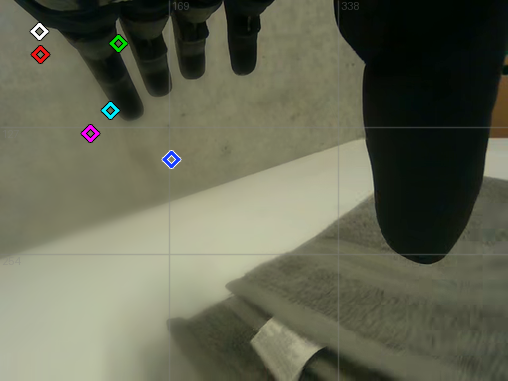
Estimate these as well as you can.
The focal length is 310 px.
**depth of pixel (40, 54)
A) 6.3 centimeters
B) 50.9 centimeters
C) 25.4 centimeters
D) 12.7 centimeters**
B)

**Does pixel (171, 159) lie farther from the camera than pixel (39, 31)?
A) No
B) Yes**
B)

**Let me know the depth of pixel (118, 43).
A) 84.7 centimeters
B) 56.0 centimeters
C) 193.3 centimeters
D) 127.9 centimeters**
B)

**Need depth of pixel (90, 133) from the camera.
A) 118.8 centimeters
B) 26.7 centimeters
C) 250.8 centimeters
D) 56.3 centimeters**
D)

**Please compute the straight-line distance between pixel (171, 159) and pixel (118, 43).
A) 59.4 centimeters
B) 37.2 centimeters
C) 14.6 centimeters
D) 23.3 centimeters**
D)

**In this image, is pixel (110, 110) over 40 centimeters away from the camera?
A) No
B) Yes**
B)

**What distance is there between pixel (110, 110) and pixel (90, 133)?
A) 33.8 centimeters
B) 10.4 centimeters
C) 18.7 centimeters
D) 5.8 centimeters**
D)

